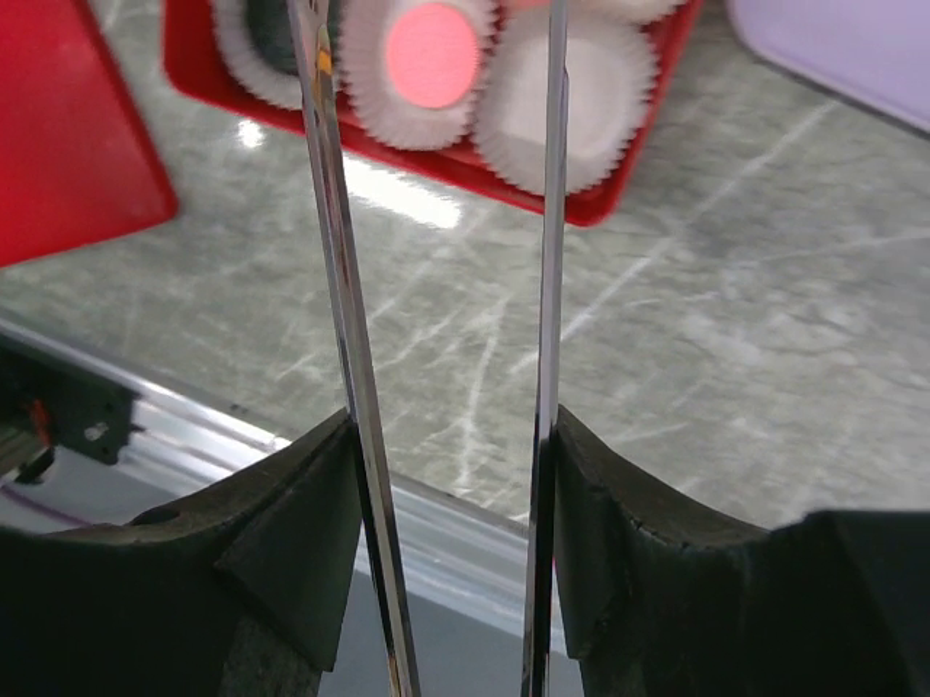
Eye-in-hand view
(1) How far away does the lilac tray near (863, 50) sit from the point where this was shot?
Solution: Approximately 24.1cm.
(2) The gripper must shift which way to line up with the lilac tray near (863, 50), left or right?
Solution: Right.
